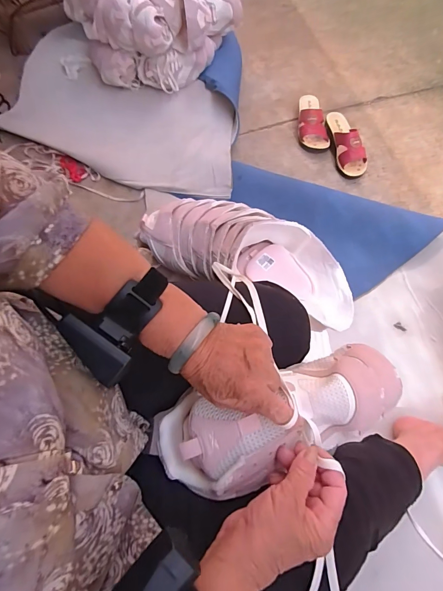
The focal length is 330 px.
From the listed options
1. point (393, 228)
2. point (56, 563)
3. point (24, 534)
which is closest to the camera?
point (24, 534)

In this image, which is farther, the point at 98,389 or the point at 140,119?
the point at 140,119

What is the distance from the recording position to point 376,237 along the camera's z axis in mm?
755

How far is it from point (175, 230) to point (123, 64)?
76.3cm

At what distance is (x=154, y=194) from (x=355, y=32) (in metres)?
0.995

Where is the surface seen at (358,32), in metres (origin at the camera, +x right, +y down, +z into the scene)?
(0.516, -0.995, 1.095)

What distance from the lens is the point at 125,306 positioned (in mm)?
299

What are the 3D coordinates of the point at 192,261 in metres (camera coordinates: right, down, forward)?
(-0.046, -0.064, 0.581)

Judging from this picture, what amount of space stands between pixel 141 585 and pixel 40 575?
2.56 inches

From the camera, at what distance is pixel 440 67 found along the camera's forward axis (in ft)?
3.305

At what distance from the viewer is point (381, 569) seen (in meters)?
0.596

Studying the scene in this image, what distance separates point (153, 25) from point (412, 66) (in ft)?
2.843

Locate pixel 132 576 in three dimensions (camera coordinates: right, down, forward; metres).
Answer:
(-0.054, 0.178, 0.248)

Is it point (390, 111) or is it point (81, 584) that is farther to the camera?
point (390, 111)

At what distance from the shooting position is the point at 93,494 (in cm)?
28.0

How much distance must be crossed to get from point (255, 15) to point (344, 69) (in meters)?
0.428

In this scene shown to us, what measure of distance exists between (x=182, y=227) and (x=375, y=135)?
0.747 meters

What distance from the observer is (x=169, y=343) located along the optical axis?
1.011ft

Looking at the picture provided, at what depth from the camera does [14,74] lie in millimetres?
1217

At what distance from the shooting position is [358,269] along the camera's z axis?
0.770 meters

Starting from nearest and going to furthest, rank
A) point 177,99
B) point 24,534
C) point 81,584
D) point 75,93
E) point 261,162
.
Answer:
point 24,534 < point 81,584 < point 261,162 < point 177,99 < point 75,93

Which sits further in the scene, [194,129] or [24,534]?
[194,129]

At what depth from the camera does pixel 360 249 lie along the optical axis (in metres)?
0.768
